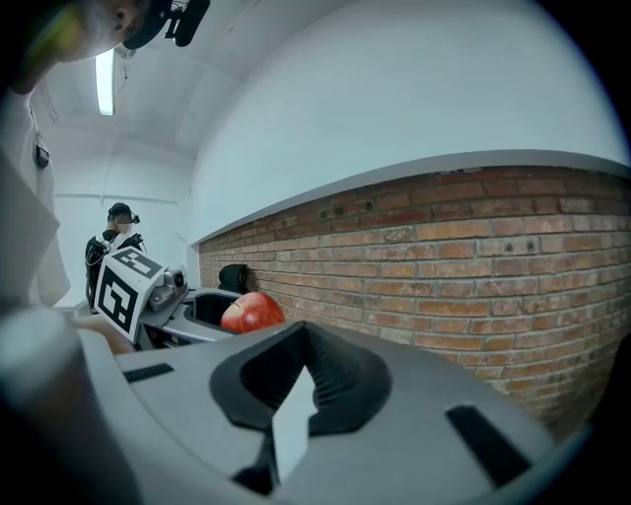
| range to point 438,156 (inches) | 9.8 |
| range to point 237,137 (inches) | 33.8 |
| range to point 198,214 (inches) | 58.2 |
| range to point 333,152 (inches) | 16.1 |
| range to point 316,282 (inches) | 25.0 |
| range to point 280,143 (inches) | 22.0 |
